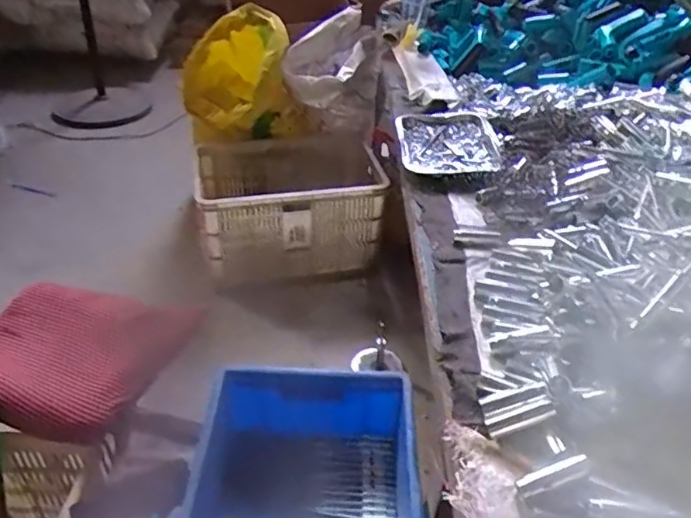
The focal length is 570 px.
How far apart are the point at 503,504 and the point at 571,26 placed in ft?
3.98

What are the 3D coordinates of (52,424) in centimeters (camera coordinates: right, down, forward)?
(-46.8, 26.4, 91.1)

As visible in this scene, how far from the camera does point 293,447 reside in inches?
35.43

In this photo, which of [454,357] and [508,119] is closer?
[454,357]

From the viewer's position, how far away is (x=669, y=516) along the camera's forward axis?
0.49m

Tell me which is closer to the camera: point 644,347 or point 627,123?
point 644,347

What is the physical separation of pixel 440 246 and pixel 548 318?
0.21 meters

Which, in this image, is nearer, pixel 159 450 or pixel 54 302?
pixel 159 450

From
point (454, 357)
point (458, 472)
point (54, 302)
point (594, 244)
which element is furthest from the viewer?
point (54, 302)

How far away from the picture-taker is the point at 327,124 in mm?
1786

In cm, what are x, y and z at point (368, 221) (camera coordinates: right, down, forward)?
(6.4, -10.6, 160.9)

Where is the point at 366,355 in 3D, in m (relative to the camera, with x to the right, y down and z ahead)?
(0.053, 0.248, 1.467)

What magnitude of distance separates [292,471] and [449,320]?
364 mm

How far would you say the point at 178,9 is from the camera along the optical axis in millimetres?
2607

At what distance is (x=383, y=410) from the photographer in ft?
2.99

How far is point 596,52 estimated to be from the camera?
126.6cm

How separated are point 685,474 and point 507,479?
15.1 centimetres

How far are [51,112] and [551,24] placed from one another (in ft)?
6.56

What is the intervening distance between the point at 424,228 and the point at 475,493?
0.45 metres

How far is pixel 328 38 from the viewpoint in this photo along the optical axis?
173.9 cm

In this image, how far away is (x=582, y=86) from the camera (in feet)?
3.89

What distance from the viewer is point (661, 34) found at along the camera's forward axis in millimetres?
1185

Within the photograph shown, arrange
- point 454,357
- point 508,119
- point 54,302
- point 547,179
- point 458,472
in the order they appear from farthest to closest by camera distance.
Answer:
point 508,119, point 54,302, point 547,179, point 454,357, point 458,472
